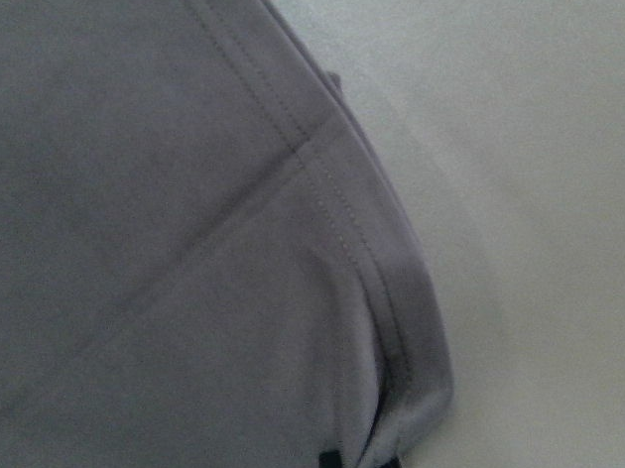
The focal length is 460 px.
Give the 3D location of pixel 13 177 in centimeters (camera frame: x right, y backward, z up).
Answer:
(-10.3, -15.7, 1.9)

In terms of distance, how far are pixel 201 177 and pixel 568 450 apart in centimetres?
14.9

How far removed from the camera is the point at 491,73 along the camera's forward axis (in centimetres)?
15.4

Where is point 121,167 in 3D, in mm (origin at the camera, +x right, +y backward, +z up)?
(-65, -155, 23)

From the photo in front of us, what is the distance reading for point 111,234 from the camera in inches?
6.13

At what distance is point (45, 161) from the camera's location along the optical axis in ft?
0.511

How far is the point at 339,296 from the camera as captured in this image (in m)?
0.149

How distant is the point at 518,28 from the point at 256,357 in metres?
0.141

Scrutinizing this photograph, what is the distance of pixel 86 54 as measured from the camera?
15.8 cm

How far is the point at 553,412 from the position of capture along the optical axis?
0.147 meters

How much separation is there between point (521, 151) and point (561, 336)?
62mm

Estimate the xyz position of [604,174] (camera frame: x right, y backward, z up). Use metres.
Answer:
(0.096, -0.150, 0.020)

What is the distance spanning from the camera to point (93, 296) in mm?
155

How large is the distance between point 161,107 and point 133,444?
0.113 metres

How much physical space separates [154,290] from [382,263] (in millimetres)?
77

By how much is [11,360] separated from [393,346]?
0.128 meters

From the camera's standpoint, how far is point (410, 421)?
14.4cm

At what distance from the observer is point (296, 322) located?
0.152 metres
